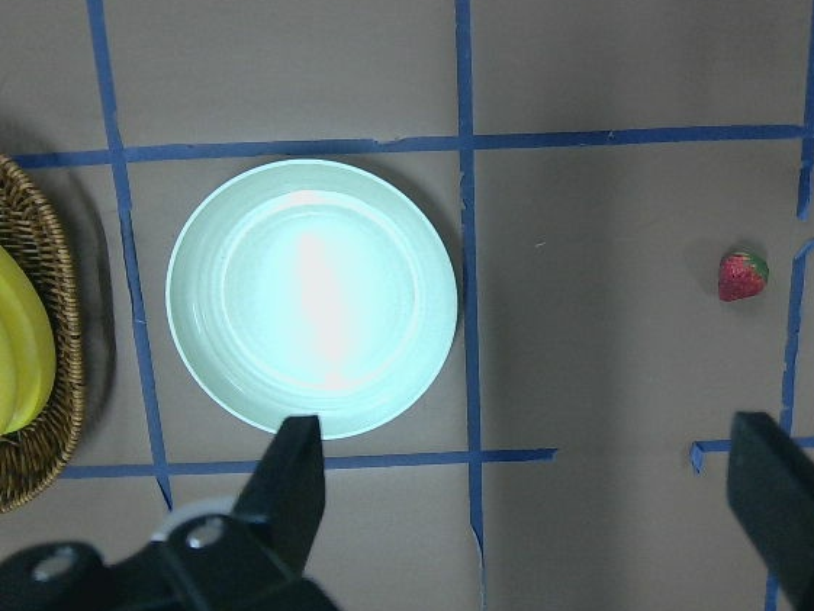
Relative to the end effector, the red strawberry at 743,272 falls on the right.
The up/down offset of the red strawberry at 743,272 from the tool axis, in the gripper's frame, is 2.8 cm down.
